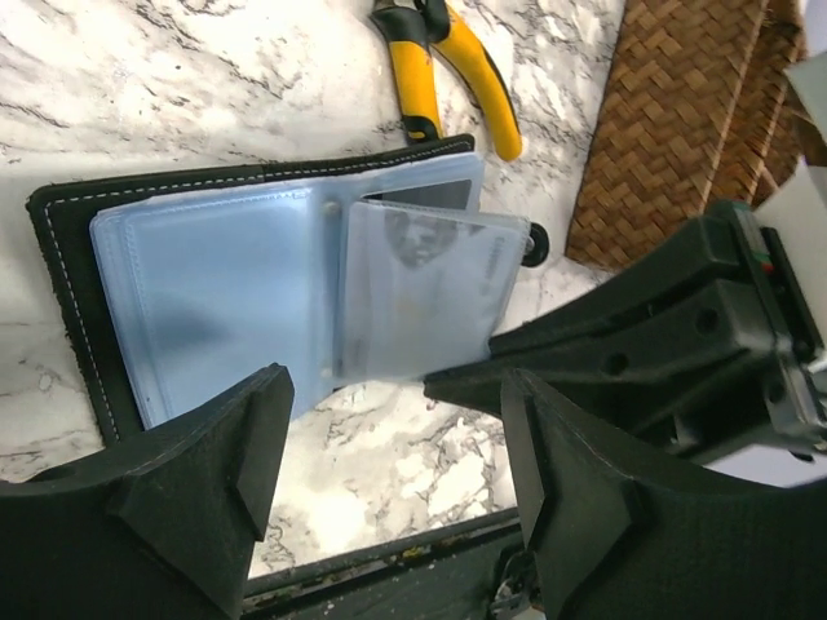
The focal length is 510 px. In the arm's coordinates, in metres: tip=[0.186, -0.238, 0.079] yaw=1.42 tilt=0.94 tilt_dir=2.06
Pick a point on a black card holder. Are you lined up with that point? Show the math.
Black card holder: at (61, 209)
Going straight down, the gripper lands at: (293, 333)
Offset right in the picture ≈ -0.059 m
Offset up in the picture ≈ 0.052 m
Picture right, in the arm's axes = (cos(yaw), sin(yaw)) = (cos(1.42), sin(1.42)) = (0.150, 0.989)
Picture up, in the arm's axes = (-sin(yaw), cos(yaw)) = (-0.989, 0.150)
Move = offset right * picture right + offset up * picture up = -0.059 * (0.150, 0.989) + 0.052 * (-0.989, 0.150) = (-0.060, -0.051) m
Goal = tip + move = (0.186, -0.238) + (-0.060, -0.051) = (0.126, -0.289) m
Distance to move = sqrt((-0.060)^2 + (-0.051)^2) = 0.079 m
Lined up (within 0.02 m)? 0.079 >= 0.02, so no
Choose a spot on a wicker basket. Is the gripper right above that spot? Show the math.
Wicker basket: at (690, 123)
Going straight down, the gripper lands at: (293, 333)
Offset right in the picture ≈ 0.242 m
Offset up in the picture ≈ 0.070 m
Picture right, in the arm's axes = (cos(yaw), sin(yaw)) = (cos(1.42), sin(1.42)) = (0.150, 0.989)
Picture up, in the arm's axes = (-sin(yaw), cos(yaw)) = (-0.989, 0.150)
Move = offset right * picture right + offset up * picture up = 0.242 * (0.150, 0.989) + 0.070 * (-0.989, 0.150) = (-0.033, 0.250) m
Goal = tip + move = (0.186, -0.238) + (-0.033, 0.250) = (0.153, 0.012) m
Distance to move = sqrt((-0.033)^2 + 0.250^2) = 0.252 m
Lined up (within 0.02 m)? 0.252 >= 0.02, so no
